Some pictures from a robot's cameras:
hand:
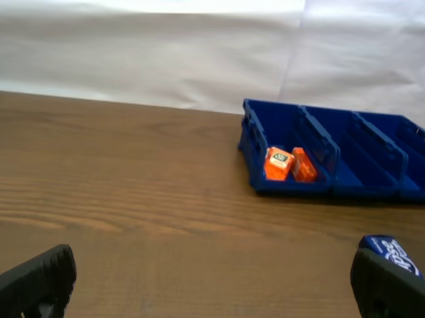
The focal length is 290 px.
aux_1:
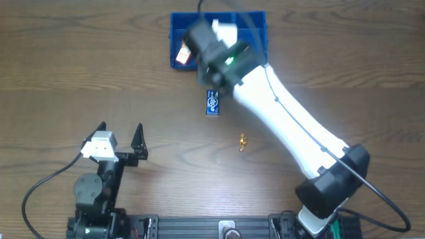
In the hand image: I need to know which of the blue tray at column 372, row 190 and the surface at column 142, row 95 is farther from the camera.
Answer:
The surface at column 142, row 95.
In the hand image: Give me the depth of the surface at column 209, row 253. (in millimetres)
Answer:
302 millimetres.
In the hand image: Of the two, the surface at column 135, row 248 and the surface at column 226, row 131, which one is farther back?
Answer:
The surface at column 226, row 131.
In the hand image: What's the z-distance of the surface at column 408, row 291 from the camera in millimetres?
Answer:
69 millimetres.
